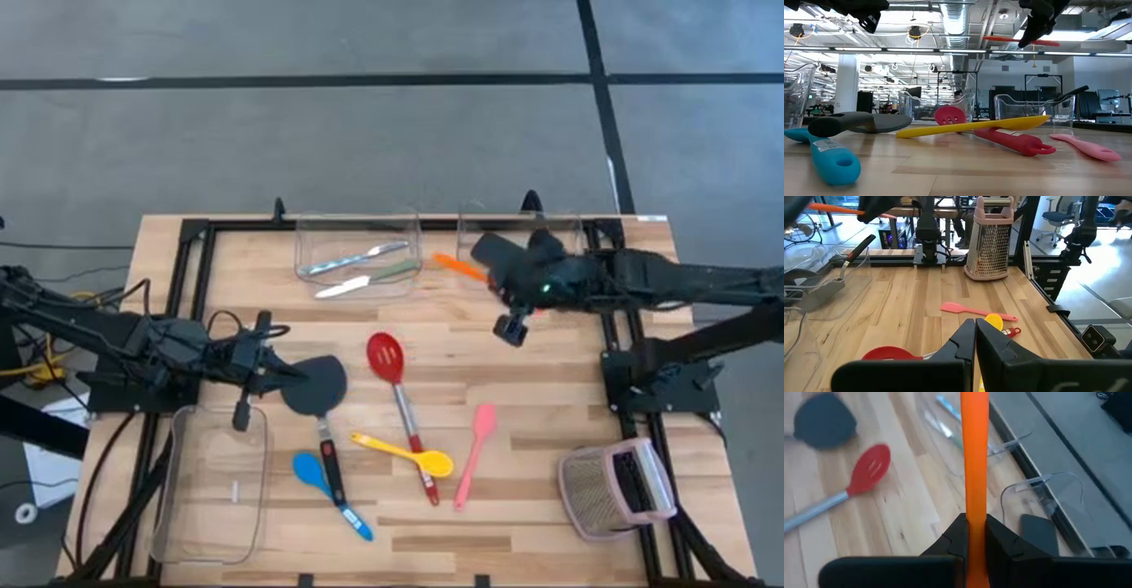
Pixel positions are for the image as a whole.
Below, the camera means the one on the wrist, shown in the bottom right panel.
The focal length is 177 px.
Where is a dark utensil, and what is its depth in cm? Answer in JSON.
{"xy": [1039, 533], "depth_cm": 36.5}
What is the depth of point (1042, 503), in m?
0.40
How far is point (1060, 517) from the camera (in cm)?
38.5
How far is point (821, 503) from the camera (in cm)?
29.5
